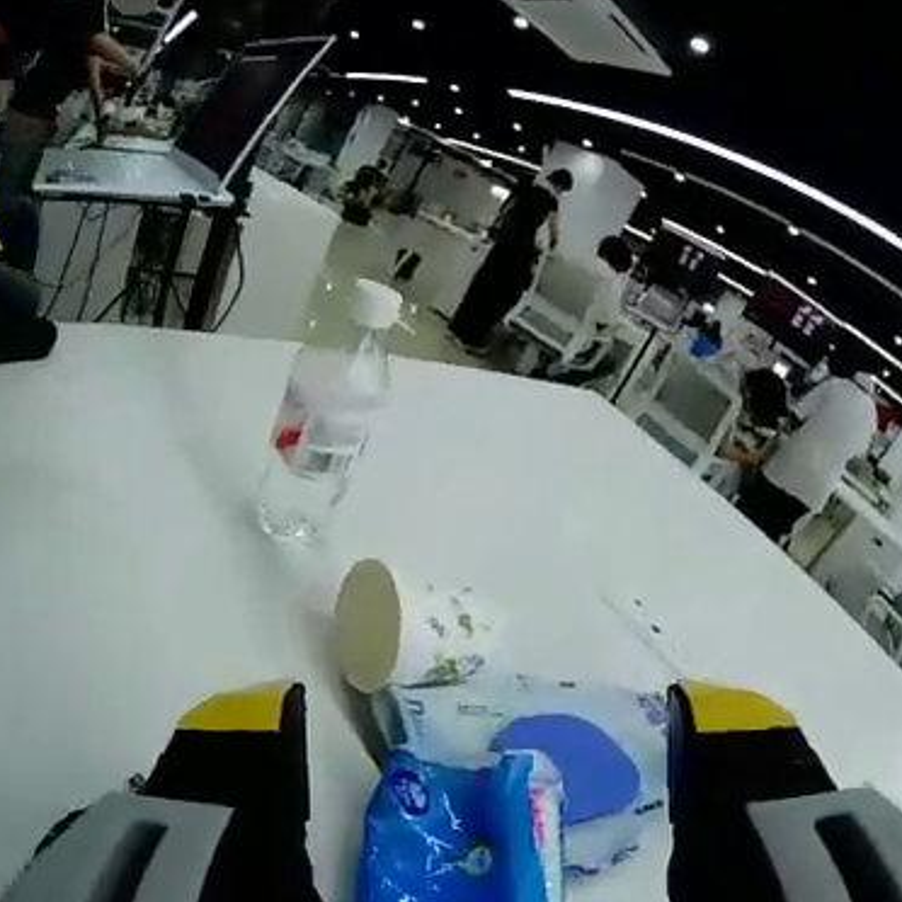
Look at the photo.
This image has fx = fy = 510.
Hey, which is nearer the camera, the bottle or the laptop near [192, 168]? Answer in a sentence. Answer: The bottle is nearer the lens.
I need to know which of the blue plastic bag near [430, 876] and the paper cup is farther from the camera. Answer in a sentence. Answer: The paper cup sits farther back.
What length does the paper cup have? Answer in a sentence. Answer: I'd guess 8.7 cm.
